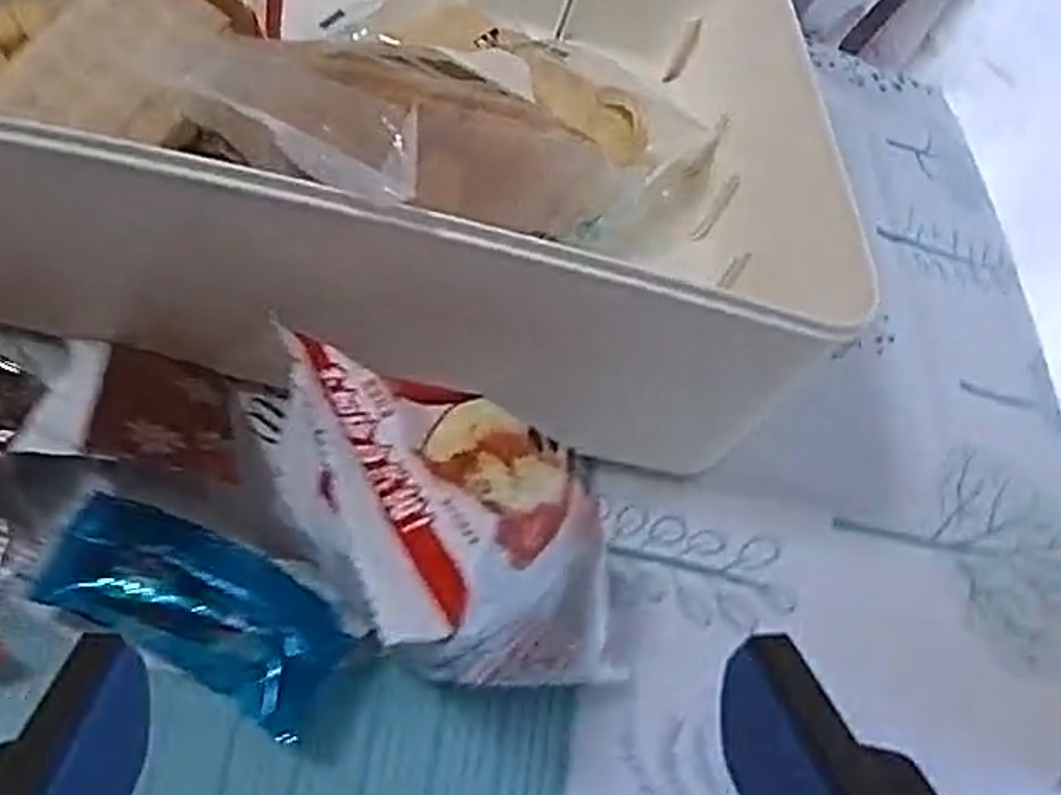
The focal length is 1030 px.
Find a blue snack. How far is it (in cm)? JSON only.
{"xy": [189, 609], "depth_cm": 24.3}
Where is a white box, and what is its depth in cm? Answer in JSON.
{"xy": [264, 264], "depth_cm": 25.7}
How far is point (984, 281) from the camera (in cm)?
44.4
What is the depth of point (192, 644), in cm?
24.7
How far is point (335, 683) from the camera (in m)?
0.261
